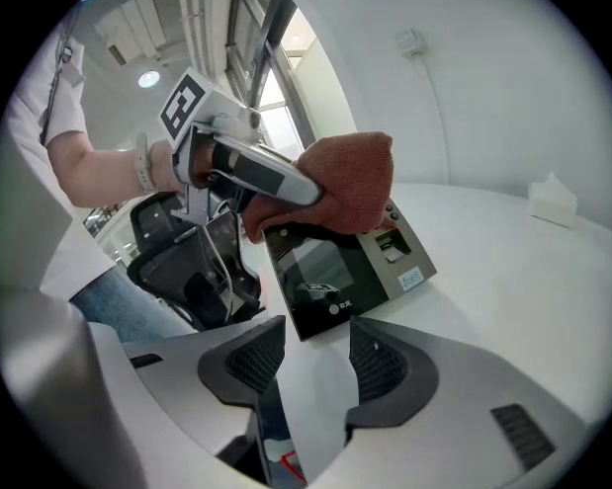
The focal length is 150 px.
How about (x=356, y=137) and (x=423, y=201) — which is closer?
(x=356, y=137)

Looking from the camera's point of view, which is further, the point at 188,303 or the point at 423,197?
the point at 188,303

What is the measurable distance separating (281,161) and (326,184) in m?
0.043

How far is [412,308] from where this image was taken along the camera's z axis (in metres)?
0.126

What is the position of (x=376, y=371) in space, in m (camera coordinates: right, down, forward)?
(0.037, 0.068, 0.060)

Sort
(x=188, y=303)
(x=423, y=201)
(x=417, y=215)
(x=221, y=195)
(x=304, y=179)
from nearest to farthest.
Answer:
(x=304, y=179) < (x=221, y=195) < (x=417, y=215) < (x=423, y=201) < (x=188, y=303)

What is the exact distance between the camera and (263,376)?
71 mm

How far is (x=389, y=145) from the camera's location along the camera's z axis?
8.2 cm

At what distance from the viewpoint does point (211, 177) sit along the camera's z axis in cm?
13.0

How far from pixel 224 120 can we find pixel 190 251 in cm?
56.0

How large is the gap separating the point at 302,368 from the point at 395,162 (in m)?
0.730

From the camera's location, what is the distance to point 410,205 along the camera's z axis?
335 mm

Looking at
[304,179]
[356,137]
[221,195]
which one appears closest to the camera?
[356,137]

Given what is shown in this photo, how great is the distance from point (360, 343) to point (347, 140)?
139mm

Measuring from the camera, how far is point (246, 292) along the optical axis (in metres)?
0.830

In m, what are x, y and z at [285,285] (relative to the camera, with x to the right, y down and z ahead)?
(-0.019, 0.038, 0.135)

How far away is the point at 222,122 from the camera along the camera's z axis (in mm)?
99

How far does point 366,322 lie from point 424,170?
2.077ft

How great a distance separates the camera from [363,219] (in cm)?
11.2

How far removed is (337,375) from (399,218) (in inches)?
6.36

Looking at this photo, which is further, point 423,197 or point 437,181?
point 437,181

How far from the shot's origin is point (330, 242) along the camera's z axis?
0.456 feet

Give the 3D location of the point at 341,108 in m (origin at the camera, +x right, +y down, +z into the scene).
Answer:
(0.267, -1.082, 0.919)
